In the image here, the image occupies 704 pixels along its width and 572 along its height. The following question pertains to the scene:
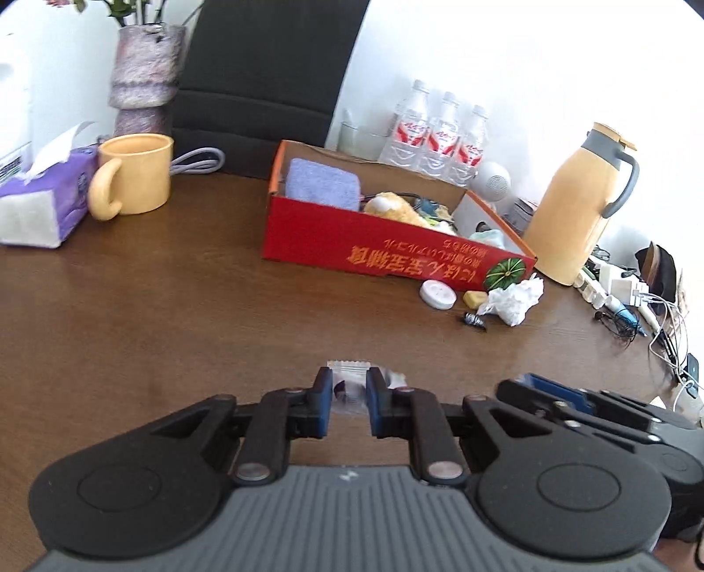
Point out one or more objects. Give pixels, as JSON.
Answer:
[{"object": "tissue pack", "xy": [40, 198]}]

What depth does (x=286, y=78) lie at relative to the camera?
1.317 feet

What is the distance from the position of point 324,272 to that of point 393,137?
1.110 ft

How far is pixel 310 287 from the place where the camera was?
0.309 metres

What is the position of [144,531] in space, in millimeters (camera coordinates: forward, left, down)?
(36, 34, 39)

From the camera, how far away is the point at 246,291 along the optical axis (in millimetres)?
279

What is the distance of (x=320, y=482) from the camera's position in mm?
56

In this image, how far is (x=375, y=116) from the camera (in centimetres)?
55.0

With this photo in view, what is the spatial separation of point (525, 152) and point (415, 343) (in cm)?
57.5

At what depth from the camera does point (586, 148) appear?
437 mm

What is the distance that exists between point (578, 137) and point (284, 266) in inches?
29.03

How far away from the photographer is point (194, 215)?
35.1 cm

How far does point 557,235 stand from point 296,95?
1.623ft

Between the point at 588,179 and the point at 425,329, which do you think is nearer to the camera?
the point at 425,329

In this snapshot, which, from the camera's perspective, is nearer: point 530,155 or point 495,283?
point 495,283

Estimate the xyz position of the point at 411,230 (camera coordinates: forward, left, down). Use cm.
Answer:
(31.8, -6.0, -6.4)

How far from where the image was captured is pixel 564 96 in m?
0.511

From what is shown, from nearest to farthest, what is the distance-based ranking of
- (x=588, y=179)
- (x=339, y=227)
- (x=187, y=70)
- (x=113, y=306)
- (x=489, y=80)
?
(x=113, y=306)
(x=339, y=227)
(x=187, y=70)
(x=588, y=179)
(x=489, y=80)
